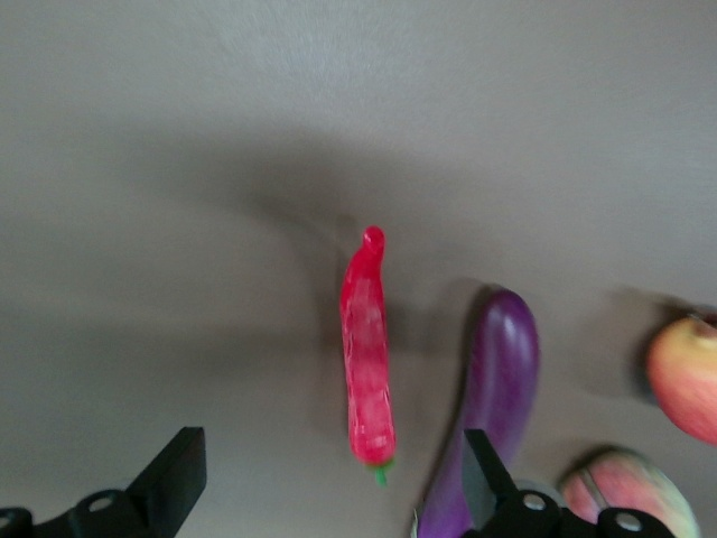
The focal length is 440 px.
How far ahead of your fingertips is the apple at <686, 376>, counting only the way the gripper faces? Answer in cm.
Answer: 9.0 cm
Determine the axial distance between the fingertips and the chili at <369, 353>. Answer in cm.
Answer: 7.8 cm
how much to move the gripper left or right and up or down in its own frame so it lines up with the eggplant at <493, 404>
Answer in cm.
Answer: Right 8.8 cm, down 2.2 cm
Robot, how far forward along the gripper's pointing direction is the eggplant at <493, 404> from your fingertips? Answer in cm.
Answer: 8.9 cm
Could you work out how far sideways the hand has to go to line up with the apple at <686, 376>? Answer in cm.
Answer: Right 20.2 cm
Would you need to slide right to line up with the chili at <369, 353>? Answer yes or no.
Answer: Yes
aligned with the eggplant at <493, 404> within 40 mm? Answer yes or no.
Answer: No
